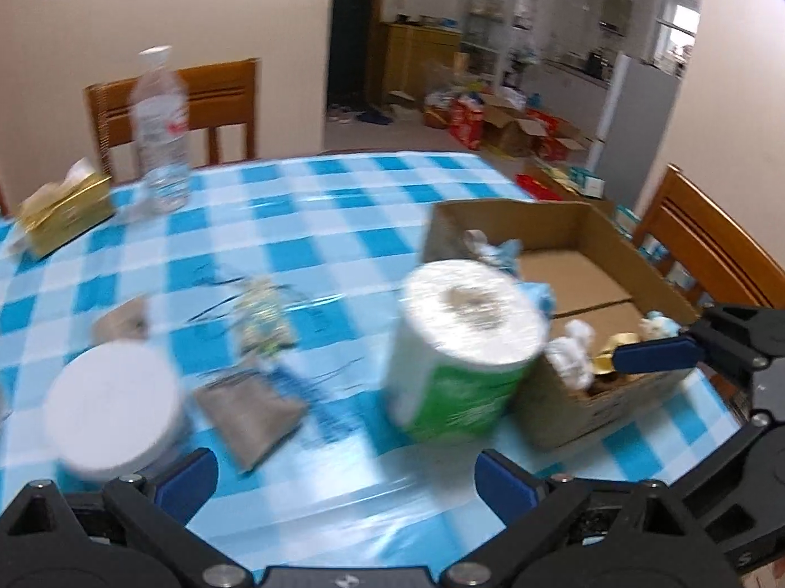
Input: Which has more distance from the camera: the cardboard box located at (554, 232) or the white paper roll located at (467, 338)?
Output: the cardboard box
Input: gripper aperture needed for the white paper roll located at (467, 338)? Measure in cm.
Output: roughly 8.5 centimetres
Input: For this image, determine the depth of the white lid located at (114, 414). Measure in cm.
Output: roughly 21.6 centimetres
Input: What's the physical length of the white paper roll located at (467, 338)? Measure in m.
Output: roughly 0.126 metres
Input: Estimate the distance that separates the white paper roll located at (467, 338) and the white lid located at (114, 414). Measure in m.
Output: roughly 0.213 metres
